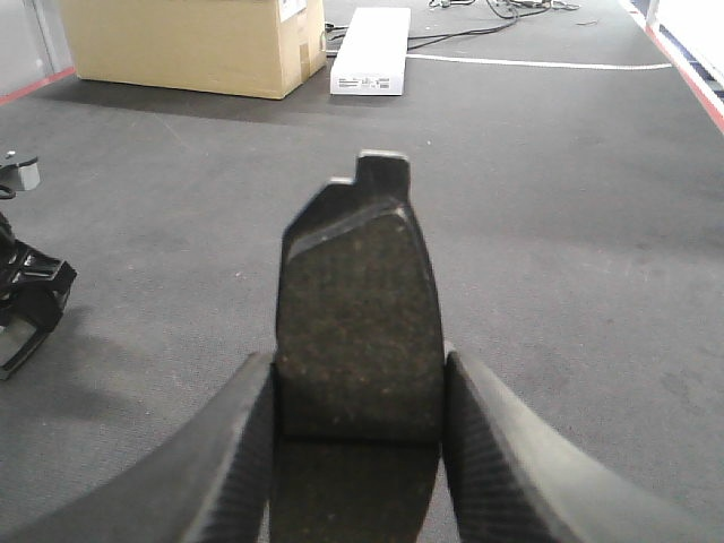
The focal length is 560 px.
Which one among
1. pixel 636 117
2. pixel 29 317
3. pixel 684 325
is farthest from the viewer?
pixel 636 117

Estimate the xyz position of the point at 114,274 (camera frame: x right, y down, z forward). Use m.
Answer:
(-0.260, 0.021, 0.598)

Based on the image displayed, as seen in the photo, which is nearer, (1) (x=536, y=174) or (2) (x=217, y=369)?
(2) (x=217, y=369)

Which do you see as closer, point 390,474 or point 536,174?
point 390,474

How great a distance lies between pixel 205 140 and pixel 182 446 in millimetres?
874

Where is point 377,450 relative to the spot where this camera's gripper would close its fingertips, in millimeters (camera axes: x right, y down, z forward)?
(4, 12, 0)

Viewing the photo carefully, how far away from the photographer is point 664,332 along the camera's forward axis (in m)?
0.516

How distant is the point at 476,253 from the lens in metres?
0.625

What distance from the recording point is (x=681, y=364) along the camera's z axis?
48.2 cm

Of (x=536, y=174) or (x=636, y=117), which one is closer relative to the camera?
(x=536, y=174)

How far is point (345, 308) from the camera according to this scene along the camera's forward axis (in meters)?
0.117

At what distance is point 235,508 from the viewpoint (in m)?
0.082

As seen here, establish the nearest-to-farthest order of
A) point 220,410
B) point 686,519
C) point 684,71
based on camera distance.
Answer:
point 686,519, point 220,410, point 684,71

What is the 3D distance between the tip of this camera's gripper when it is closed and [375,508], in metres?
0.027

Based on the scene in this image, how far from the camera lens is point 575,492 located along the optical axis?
6.8 cm

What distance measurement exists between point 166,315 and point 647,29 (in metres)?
1.469

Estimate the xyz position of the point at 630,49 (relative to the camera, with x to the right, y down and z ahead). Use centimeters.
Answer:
(63.9, -48.5, 132.3)

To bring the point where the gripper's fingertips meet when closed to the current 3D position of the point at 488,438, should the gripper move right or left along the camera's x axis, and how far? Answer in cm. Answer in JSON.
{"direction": "right", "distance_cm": 2.0}

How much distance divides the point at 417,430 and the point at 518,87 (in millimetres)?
1097

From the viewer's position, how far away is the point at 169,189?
0.759 m

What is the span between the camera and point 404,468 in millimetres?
122

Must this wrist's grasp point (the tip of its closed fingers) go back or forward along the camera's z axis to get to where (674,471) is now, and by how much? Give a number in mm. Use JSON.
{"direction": "forward", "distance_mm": 277}

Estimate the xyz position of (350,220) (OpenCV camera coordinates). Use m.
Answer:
(-0.002, -0.007, 0.116)

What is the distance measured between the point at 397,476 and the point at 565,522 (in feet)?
0.216

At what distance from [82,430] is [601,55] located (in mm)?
1280

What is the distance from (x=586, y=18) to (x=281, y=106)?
1046mm

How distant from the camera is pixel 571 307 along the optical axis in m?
0.547
